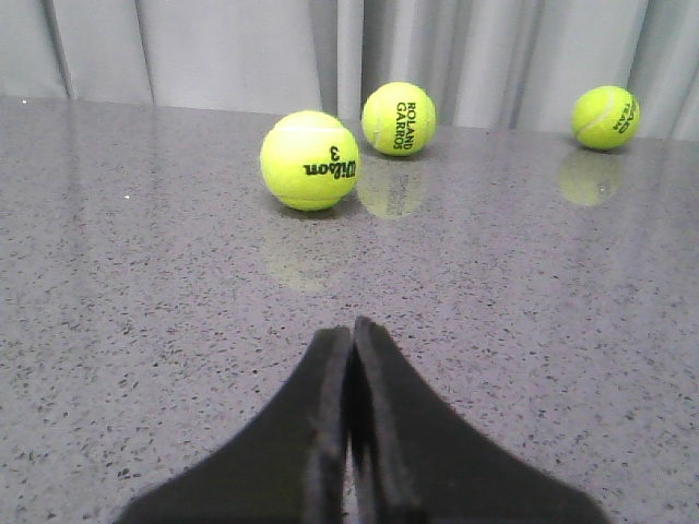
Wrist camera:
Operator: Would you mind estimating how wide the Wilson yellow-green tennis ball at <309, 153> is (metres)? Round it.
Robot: 0.07
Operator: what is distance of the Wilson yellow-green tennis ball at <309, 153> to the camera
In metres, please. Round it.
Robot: 0.34
